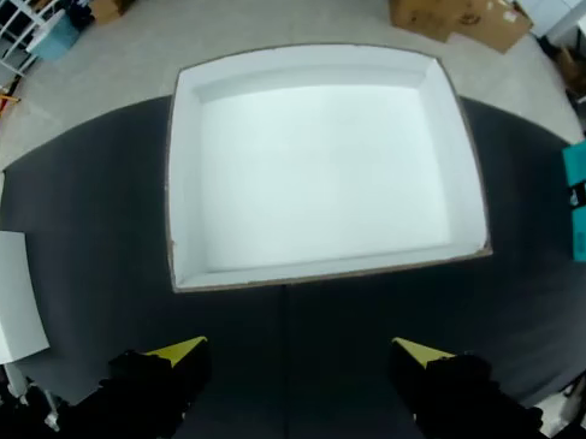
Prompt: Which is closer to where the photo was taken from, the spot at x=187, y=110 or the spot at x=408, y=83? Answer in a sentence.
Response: The nearer one is the spot at x=187, y=110.

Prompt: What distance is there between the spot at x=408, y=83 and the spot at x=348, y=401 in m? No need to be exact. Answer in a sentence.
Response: That's roughly 0.54 m.

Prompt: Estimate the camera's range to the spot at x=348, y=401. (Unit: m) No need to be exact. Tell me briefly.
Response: Looks like 0.32 m.

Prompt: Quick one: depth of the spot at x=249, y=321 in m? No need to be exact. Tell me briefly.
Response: 0.34 m from the camera.

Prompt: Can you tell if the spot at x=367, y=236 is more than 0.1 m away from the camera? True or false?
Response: true

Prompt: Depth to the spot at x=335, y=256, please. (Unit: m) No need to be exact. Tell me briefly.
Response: 0.34 m.

